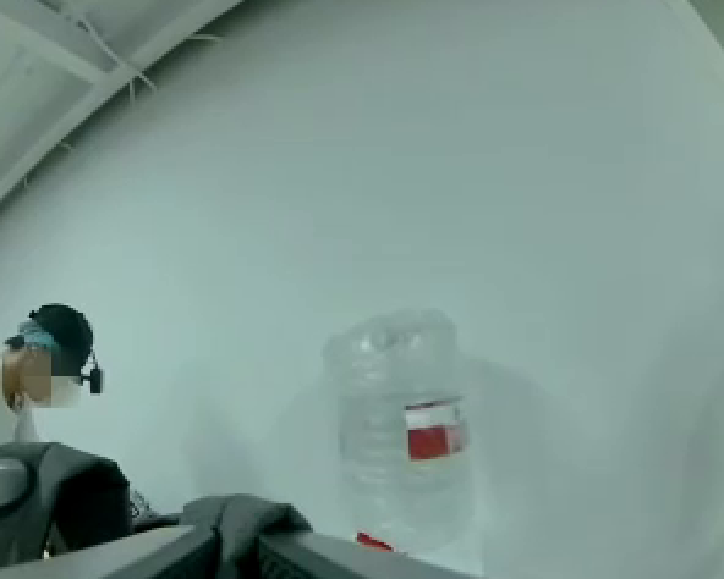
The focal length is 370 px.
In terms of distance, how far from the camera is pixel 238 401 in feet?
3.70

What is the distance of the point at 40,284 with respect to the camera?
5.707 ft

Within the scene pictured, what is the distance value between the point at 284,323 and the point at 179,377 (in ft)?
1.63

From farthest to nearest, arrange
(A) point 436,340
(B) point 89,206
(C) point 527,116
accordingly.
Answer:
(B) point 89,206 → (C) point 527,116 → (A) point 436,340

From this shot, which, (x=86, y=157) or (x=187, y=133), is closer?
(x=187, y=133)

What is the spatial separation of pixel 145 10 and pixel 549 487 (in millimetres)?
2364

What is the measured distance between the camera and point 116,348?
1.39 meters

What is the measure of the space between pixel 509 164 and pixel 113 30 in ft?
6.09

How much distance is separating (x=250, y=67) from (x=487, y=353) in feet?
4.66

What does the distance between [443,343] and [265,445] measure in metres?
0.65

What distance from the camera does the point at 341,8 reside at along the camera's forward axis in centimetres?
134.2

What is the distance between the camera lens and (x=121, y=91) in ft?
5.93

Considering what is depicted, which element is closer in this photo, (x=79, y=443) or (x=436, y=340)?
(x=436, y=340)

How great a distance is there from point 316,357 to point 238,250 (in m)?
0.49

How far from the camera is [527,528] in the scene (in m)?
0.80

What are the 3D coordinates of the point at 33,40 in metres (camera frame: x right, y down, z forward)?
(-1.378, -1.267, 1.118)

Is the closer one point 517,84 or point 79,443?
point 517,84

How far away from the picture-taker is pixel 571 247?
37.09 inches

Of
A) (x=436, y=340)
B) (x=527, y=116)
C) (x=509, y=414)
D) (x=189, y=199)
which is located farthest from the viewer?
(x=189, y=199)

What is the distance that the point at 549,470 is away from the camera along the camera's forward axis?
2.725 feet

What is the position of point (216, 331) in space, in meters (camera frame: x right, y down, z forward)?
(-0.506, 0.141, 1.220)

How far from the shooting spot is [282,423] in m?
1.06

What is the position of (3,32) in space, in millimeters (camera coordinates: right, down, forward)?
(-1447, -1277, 991)
